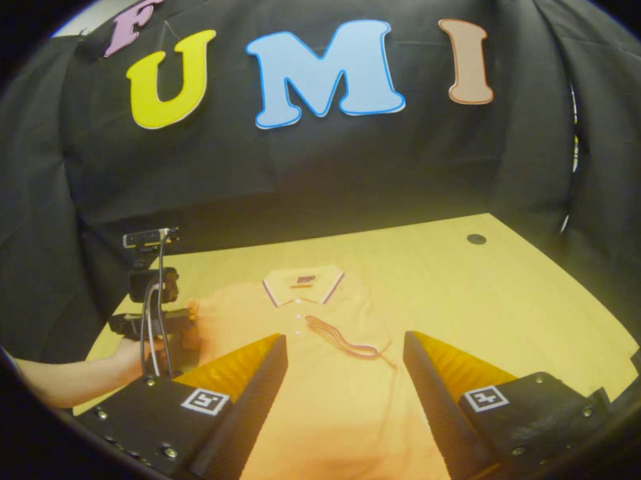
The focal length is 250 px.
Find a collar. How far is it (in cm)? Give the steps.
Position in the image: (292, 284)
Edges: (266, 290), (339, 283)
Size in the image = √((339 − 266)² + (290 − 283)²) = 73 px
Actual size ≈ 15.6 cm
Depth = focal length × actual size ÷ size in the image = 250 × 15.6 ÷ 73 = 53.4 cm
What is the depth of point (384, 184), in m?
0.634
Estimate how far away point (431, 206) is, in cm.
69.4
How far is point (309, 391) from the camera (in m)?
0.289
